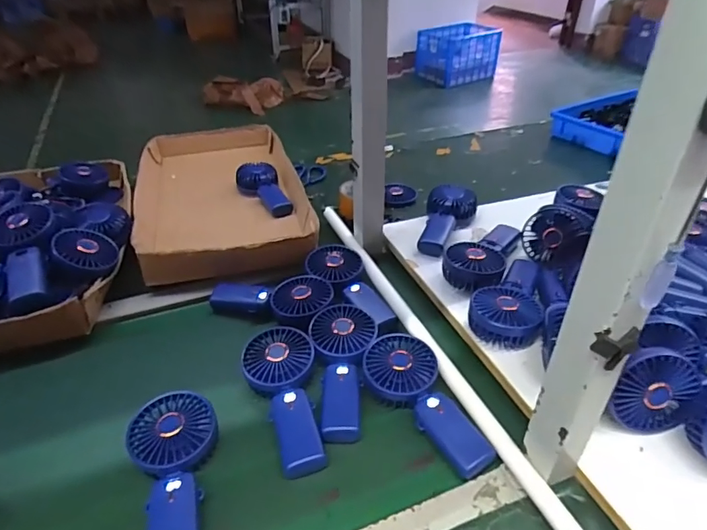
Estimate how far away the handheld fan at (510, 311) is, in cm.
63.4
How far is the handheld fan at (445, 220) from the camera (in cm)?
79.3
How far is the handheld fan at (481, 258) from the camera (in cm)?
71.4
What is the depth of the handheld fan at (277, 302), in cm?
67.8
